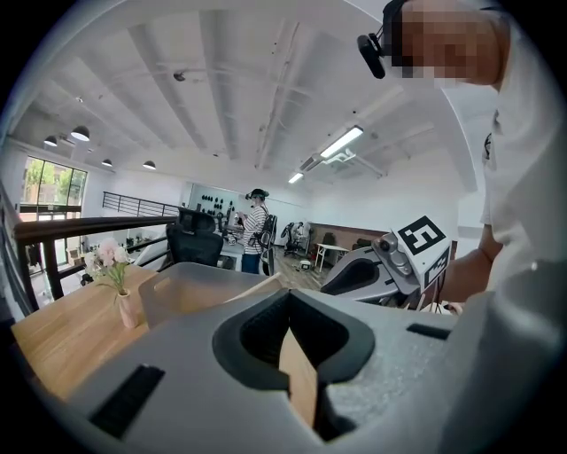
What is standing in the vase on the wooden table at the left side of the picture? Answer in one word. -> Flowers
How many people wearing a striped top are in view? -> There is one person wearing a striped top.
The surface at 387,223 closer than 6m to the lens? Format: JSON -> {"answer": true}
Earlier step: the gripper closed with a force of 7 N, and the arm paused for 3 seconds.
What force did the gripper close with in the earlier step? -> The gripper closed with a force of 7 N.
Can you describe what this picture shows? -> A fisheye view from a gripper shows a bright, white-walled workspace with a wooden table, a vase of flowers, a person close by on the right and another person standing in the background.
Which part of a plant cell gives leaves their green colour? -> The chloroplasts
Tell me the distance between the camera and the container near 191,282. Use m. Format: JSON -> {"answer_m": 0.40}
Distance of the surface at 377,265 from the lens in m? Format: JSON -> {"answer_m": 0.17}
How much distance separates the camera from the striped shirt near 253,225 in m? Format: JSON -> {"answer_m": 1.60}
